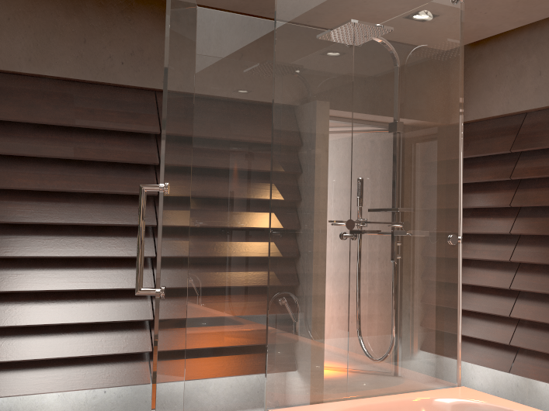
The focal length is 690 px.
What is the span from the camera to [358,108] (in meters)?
2.66

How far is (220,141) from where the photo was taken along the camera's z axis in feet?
11.0

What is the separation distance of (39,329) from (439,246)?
2.41 m

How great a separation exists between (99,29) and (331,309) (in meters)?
2.51

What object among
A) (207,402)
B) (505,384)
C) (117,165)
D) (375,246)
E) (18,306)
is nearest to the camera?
(375,246)

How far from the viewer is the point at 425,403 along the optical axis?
2.63 metres

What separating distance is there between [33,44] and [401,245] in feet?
8.35

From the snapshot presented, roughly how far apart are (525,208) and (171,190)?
2.93m

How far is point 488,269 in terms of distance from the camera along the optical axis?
491 centimetres

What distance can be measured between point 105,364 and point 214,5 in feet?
7.41

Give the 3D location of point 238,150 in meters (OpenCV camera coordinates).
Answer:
(-0.18, -0.27, 3.40)

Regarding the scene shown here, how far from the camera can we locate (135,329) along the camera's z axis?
14.0 feet

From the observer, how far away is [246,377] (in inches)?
134

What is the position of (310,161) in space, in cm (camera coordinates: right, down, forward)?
(14, -16, 257)

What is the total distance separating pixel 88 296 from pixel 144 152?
36.1 inches

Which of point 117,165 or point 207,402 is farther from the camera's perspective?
point 117,165

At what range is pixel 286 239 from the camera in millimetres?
2517

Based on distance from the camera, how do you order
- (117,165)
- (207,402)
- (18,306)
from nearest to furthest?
(207,402)
(18,306)
(117,165)

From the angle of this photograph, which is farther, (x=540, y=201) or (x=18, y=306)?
(x=540, y=201)

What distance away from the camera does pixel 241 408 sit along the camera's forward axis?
3382 mm

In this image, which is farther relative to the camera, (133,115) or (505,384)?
(505,384)

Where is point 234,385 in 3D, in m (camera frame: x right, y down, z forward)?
(-0.19, 0.87, 3.37)

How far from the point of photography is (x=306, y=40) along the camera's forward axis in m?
2.57
